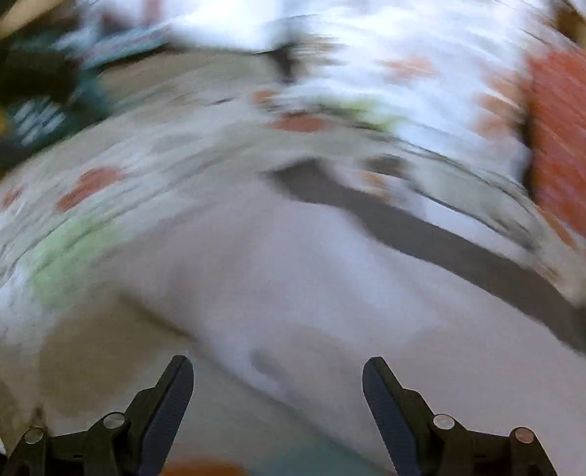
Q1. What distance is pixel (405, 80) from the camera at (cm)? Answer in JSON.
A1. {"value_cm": 40}

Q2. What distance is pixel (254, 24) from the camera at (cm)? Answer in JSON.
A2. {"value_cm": 57}

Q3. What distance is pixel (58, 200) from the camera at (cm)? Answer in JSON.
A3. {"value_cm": 28}

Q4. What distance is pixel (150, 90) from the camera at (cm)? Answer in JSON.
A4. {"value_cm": 52}

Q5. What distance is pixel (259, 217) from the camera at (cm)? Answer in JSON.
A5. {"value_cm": 29}

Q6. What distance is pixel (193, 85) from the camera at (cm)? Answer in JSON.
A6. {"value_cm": 58}

